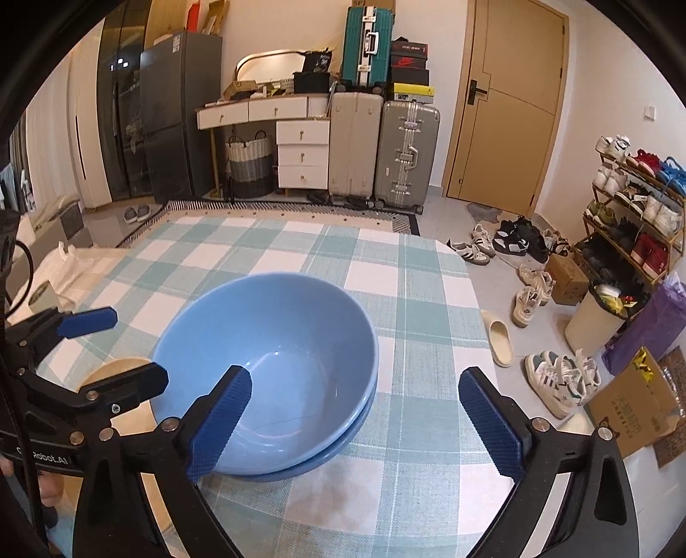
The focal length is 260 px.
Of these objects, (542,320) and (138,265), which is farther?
(542,320)

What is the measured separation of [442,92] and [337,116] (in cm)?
99.5

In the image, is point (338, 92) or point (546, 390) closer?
point (546, 390)

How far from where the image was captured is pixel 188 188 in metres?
1.806

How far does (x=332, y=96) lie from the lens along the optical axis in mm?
1369

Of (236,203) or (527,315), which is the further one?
(236,203)

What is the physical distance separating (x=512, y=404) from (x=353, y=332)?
151 millimetres

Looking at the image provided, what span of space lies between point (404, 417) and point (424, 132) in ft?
5.696

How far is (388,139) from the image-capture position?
151.1 centimetres

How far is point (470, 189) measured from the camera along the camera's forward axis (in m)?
2.166

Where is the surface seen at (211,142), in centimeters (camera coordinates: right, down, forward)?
(-121.7, -130.6, 170.8)

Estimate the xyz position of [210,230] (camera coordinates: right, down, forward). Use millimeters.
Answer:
(-330, -151, 524)

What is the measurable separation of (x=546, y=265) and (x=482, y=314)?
76.4cm

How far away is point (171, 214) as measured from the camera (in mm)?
1693

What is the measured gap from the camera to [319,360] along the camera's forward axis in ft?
0.798

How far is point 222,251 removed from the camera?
1.522ft

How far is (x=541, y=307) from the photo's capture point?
117.8 centimetres

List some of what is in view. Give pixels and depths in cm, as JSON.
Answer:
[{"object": "nested blue bowls", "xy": [274, 356], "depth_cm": 25.5}]
